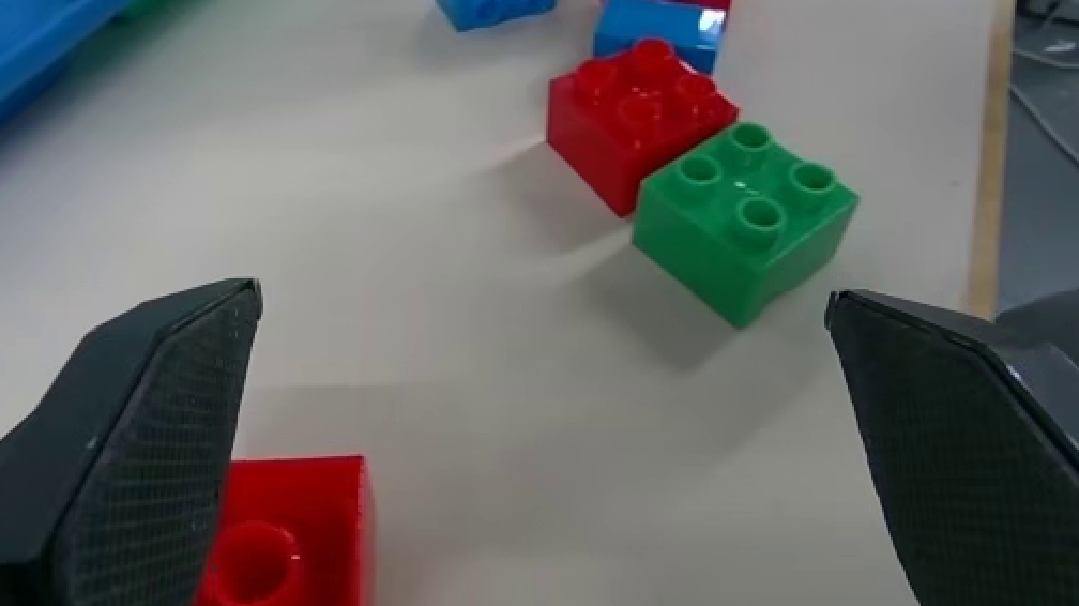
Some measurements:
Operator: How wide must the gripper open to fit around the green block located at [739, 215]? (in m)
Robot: About 0.037 meters.
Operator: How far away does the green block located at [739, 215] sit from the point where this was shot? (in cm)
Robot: It's about 16.4 centimeters away.
